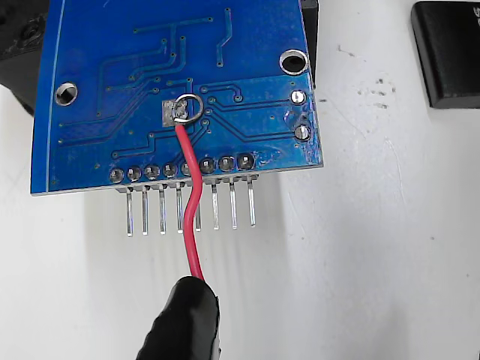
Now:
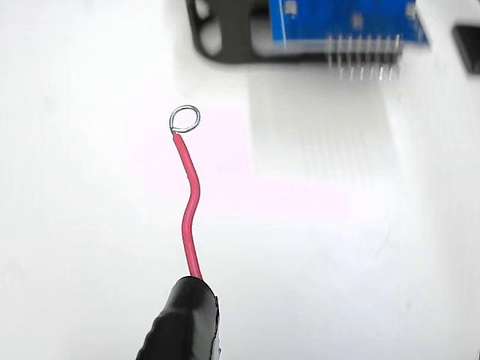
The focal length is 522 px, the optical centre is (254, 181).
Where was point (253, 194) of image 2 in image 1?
[88, 335]
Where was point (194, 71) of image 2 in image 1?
[15, 136]
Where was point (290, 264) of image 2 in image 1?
out of view
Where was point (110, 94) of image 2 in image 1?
out of view
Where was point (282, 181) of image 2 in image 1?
[122, 317]
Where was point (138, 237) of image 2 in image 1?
out of view
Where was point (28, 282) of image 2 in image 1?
out of view
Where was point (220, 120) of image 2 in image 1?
[43, 218]
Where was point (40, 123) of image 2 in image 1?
out of view
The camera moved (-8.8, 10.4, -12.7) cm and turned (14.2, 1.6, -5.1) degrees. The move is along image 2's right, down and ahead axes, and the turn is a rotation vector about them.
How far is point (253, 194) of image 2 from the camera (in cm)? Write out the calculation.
In image 1: (88, 335)
Lens distortion: too large to triangulate
Depth by eye ≈ 31.4 cm
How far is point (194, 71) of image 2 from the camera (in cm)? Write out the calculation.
In image 1: (15, 136)
Lens distortion: too large to triangulate
Depth by eye ≈ 36.5 cm
